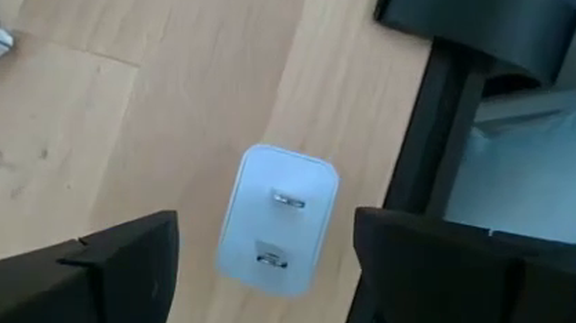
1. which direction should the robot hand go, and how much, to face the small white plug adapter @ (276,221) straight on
0.3 cm right, then 0.3 cm up
